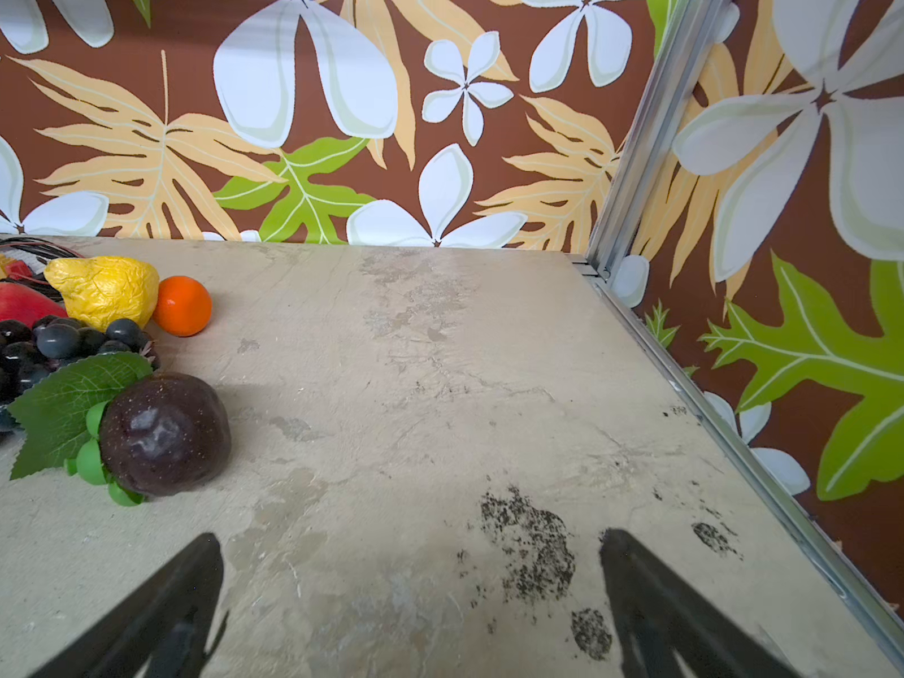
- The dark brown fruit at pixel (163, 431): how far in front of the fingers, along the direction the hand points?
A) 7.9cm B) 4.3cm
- A
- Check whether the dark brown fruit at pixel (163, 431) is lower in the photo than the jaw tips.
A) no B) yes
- A
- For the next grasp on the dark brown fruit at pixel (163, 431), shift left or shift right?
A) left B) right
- A
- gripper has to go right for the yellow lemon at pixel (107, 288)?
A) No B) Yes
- A
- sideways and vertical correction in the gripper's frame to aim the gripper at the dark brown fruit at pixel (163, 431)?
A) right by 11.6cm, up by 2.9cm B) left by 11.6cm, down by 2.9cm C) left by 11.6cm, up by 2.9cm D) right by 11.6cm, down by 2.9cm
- B
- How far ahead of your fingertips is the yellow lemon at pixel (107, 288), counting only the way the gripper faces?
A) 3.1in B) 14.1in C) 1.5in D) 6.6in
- D
